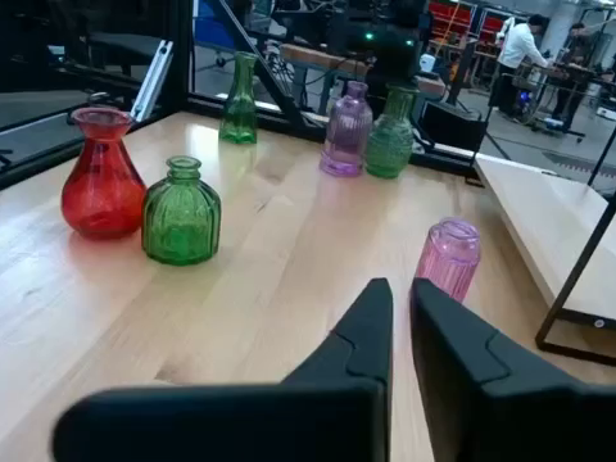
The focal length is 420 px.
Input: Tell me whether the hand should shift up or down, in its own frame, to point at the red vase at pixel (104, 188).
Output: down
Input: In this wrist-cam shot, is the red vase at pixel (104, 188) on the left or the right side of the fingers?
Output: left
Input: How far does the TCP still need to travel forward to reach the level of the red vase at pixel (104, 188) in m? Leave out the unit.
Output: 0.238
